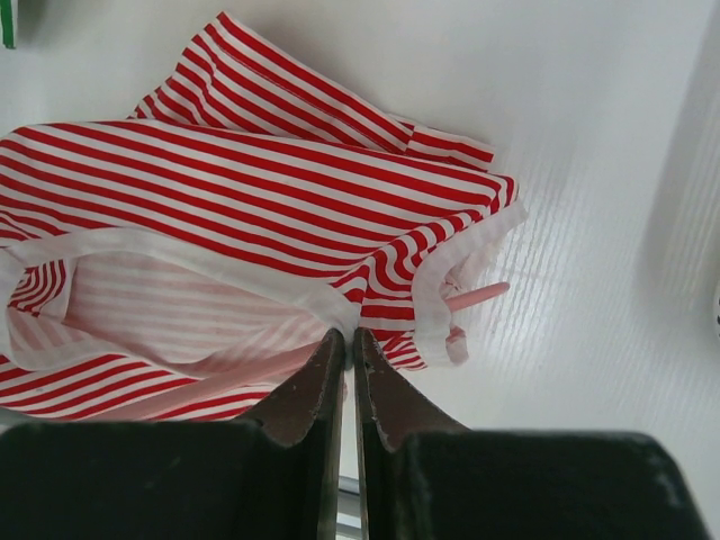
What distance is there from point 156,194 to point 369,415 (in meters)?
0.191

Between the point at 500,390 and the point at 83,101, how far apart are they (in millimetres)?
332

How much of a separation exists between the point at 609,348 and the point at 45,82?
401 mm

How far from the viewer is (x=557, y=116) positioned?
0.250 meters

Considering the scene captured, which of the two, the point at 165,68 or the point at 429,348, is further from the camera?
the point at 165,68

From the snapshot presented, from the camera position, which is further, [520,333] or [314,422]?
[520,333]

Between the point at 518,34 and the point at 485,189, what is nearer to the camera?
the point at 485,189

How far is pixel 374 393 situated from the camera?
0.090 m

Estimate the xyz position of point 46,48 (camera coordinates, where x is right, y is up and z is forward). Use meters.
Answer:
(-0.201, 0.145, 0.280)

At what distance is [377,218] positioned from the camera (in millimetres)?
216

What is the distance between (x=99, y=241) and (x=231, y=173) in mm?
80

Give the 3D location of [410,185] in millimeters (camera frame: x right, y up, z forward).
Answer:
(24, 43, 212)

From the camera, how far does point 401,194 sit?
213mm

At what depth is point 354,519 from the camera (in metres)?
0.318

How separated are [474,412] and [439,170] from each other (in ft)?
0.557

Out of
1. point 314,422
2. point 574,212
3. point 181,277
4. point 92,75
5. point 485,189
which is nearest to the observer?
point 314,422

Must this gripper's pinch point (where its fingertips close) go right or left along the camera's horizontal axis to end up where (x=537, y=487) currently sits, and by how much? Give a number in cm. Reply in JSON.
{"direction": "right", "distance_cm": 1.6}

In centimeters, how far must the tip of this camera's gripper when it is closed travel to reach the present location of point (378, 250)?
7.4

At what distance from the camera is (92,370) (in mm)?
257

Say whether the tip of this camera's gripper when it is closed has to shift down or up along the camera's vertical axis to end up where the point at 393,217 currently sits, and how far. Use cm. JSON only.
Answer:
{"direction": "up", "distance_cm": 4.8}

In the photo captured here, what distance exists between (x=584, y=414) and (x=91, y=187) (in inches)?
12.59

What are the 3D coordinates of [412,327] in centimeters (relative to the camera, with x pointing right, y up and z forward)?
(2.6, -2.7, 22.2)

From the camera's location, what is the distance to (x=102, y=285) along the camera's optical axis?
247 millimetres

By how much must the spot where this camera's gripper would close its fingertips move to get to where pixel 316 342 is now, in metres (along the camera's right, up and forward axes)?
(-0.024, -0.024, 0.133)

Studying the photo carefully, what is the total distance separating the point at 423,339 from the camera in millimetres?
227

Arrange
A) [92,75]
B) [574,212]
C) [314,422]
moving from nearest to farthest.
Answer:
[314,422], [574,212], [92,75]

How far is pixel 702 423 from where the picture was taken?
277 mm
